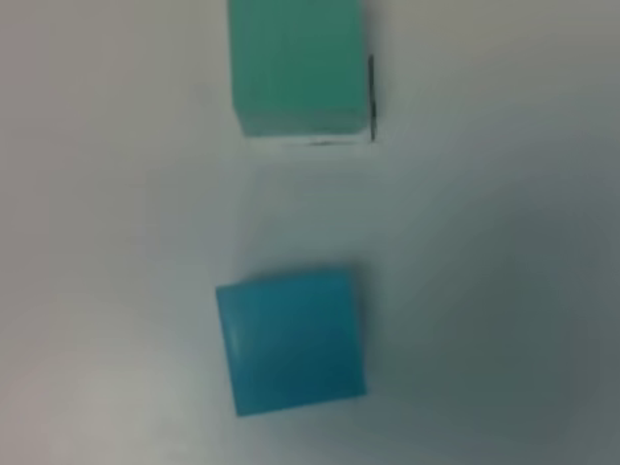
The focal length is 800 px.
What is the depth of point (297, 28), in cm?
24.9
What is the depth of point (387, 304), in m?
0.286
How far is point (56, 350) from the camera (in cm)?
27.2
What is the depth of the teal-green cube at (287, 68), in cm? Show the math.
Physical size ≈ 4.1 cm
Edge pixels: (232, 68), (367, 68)
Apparent size = 367 − 232 = 135 px
Distance = focal length × physical size / apparent size = 800 × 4.1 / 135 = 24.3 cm
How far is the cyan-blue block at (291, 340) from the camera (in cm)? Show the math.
Physical size ≈ 4.0 cm
Edge pixels: (225, 352), (357, 330)
Apparent size = √((357 − 225)² + (352 − 330)²) = 134 px
Distance = focal length × physical size / apparent size = 800 × 4.0 / 134 = 23.9 cm
